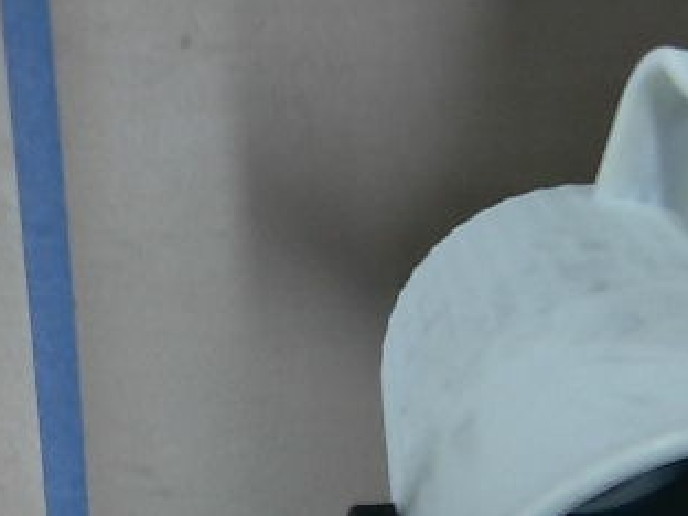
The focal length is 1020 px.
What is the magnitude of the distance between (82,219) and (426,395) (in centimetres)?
9.3

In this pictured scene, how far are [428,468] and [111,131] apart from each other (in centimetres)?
10.5

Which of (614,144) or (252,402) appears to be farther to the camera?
(252,402)

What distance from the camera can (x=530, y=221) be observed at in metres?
0.195

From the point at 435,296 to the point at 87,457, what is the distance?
0.317 feet

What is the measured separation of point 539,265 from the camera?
0.569ft

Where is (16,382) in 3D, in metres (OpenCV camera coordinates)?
(-0.074, 0.028, 0.230)

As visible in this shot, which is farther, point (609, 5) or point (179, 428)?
point (179, 428)

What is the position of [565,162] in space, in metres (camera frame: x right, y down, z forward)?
(0.046, -0.020, 0.213)

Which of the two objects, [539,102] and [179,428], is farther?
[179,428]

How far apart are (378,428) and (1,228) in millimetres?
94

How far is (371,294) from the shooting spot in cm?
22.3

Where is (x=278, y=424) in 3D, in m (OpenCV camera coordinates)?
(-0.015, 0.038, 0.232)

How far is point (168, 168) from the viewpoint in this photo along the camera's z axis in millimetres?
214

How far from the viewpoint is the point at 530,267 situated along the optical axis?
174 mm

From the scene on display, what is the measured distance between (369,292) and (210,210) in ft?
0.126

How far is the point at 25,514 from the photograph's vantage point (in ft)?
0.787

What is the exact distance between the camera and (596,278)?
0.161 m

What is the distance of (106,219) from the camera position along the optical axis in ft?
0.715

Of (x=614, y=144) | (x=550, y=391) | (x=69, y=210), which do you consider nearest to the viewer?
(x=550, y=391)

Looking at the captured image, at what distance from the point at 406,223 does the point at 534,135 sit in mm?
32

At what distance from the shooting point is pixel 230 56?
0.680 ft

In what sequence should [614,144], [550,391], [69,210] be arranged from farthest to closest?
[69,210] > [614,144] > [550,391]
